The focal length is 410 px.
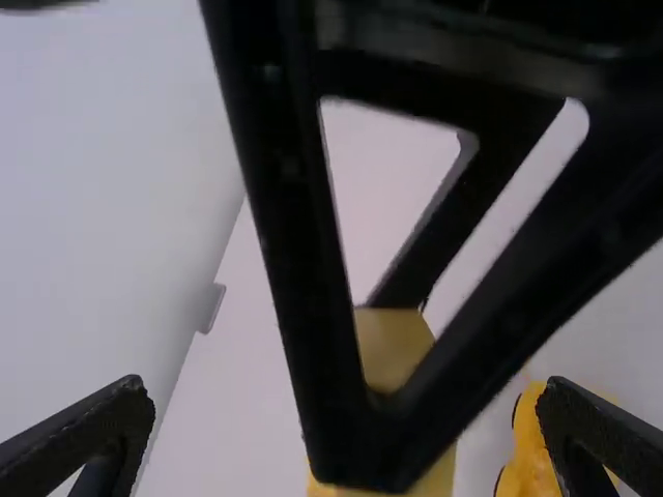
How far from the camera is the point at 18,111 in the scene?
38.6cm

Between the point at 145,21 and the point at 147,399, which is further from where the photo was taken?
the point at 145,21

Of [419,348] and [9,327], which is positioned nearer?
[419,348]

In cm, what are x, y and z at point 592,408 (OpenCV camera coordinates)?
(4.7, 2.9, 7.5)

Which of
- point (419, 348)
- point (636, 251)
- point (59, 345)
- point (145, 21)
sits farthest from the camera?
point (145, 21)

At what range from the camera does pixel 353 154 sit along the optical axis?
472mm

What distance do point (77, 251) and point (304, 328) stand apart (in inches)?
18.89

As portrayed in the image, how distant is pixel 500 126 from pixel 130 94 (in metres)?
0.494

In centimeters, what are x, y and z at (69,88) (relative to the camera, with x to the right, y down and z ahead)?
(-28.2, -17.1, 41.8)

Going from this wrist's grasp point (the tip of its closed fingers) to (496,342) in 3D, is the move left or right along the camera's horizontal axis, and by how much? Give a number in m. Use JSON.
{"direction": "right", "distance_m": 0.019}

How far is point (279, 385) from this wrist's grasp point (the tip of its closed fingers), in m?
0.338

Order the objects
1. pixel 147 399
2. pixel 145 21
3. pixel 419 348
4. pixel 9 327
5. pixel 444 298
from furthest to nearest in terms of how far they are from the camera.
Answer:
pixel 145 21 > pixel 9 327 > pixel 444 298 > pixel 147 399 > pixel 419 348

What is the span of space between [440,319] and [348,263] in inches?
4.65

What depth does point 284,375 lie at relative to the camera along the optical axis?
41.1cm

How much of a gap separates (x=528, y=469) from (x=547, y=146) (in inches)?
9.77

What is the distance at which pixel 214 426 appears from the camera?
442 mm

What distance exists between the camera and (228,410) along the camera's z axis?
43.9 centimetres

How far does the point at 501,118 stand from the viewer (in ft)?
0.276

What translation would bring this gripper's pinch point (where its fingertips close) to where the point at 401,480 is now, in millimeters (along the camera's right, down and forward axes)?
(8, -2, -38)

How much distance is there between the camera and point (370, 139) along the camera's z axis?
464 mm

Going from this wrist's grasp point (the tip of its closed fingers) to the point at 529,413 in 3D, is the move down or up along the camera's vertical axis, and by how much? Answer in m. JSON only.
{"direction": "down", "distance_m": 0.066}

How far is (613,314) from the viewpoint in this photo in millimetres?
268

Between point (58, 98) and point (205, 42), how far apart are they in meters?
0.203

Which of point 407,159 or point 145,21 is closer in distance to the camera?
point 407,159

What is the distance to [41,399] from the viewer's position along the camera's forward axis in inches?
16.64

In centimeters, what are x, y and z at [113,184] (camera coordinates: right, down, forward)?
(-26.0, -7.7, 45.9)

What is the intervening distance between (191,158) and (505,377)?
54.2 cm
